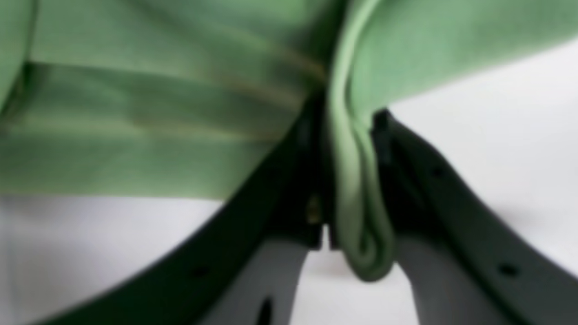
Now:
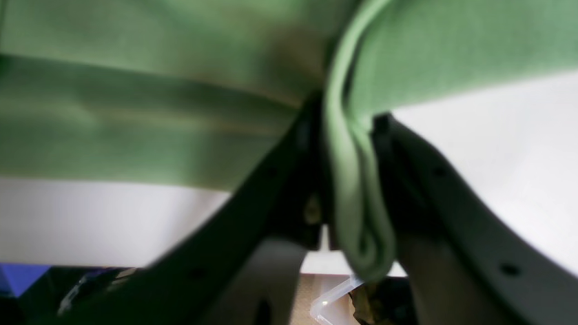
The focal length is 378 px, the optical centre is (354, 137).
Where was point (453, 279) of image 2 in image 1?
on the gripper
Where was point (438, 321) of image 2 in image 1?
on the gripper
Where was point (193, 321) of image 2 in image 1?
on the gripper
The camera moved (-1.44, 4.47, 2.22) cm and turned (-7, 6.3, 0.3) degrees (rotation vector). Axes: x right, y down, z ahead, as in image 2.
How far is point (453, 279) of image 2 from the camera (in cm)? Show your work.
Same point in image 1: it moves with the camera, so can't triangulate
Estimated depth ≈ 6.5 cm
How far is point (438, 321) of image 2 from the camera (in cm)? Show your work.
Same point in image 1: it moves with the camera, so can't triangulate
Estimated depth ≈ 7.5 cm
